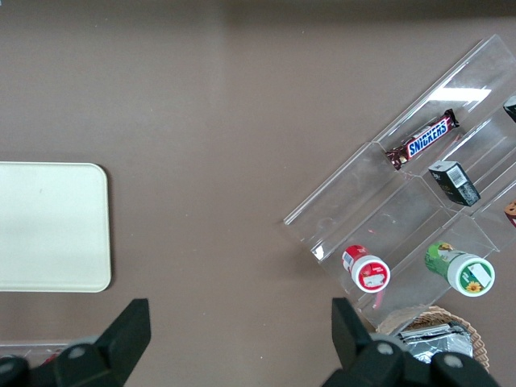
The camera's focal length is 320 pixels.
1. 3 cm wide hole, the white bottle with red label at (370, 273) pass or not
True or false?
False.
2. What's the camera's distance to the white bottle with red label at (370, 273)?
45 cm.
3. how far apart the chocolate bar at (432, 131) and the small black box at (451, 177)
12 cm.
